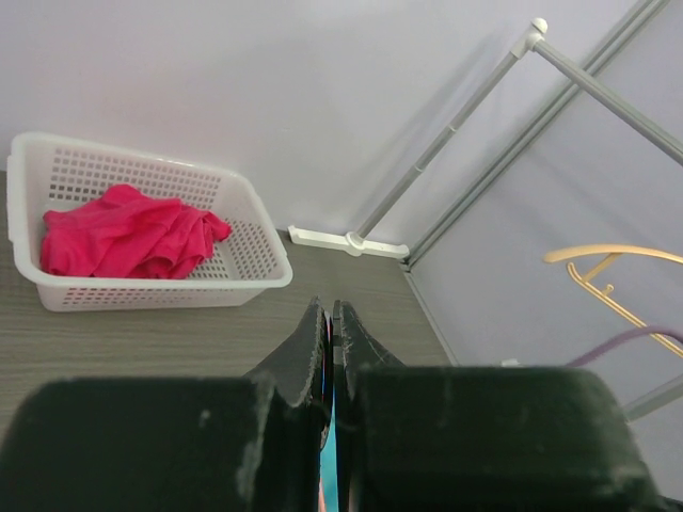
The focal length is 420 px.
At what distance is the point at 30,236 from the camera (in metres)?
0.476

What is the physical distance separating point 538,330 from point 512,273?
13.6 cm

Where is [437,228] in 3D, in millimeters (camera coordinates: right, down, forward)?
(248, -77, 1099)

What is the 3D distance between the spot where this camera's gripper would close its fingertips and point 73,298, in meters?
0.459

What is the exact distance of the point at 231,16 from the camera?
1.863 ft

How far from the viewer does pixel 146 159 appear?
0.653 m

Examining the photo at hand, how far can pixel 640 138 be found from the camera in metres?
0.772

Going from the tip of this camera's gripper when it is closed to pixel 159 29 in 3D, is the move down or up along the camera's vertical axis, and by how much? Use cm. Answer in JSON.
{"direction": "up", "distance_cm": 32.2}

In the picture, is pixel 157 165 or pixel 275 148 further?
pixel 275 148

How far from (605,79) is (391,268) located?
60.4 centimetres

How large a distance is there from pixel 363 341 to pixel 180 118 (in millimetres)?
648

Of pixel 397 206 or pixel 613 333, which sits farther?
pixel 397 206

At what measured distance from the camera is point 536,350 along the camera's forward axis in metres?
0.874

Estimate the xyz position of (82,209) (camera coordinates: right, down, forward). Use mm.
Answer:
(-374, -70, 598)

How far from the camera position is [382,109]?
770 millimetres

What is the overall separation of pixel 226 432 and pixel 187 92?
26.98 inches

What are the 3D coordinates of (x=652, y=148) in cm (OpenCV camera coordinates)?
(56.6, -20.0, 75.5)

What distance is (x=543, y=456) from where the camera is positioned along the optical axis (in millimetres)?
30

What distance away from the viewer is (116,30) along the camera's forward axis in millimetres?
534

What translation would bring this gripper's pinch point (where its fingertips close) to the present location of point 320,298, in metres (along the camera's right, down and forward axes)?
(-0.039, 0.060, 0.669)

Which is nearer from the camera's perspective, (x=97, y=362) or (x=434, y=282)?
(x=97, y=362)

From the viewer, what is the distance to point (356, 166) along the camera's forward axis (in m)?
0.855

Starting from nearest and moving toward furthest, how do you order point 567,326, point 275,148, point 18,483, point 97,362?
point 18,483, point 97,362, point 275,148, point 567,326

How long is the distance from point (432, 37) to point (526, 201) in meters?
0.430

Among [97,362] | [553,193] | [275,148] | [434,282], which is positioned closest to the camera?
[97,362]

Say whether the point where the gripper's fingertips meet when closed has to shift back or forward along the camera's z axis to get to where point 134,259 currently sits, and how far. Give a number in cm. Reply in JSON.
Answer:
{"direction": "forward", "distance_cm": 39.2}

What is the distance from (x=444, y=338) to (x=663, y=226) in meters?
0.473
